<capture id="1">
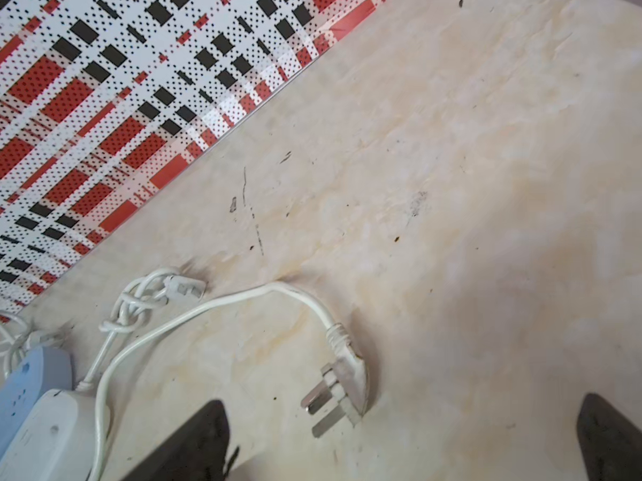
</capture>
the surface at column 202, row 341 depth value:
340 millimeters.
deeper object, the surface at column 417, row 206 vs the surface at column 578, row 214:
The surface at column 417, row 206.
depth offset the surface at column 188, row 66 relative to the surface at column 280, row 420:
280 millimeters.
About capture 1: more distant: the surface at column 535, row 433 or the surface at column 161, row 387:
The surface at column 161, row 387.
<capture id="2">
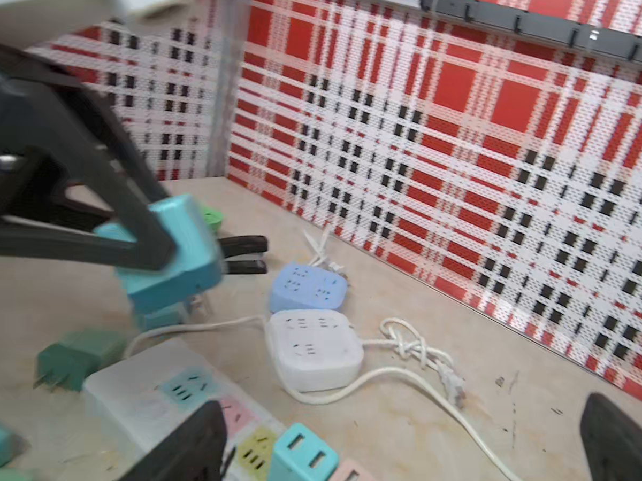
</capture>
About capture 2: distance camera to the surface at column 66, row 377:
352 millimeters.
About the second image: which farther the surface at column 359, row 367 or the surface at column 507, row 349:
The surface at column 507, row 349.
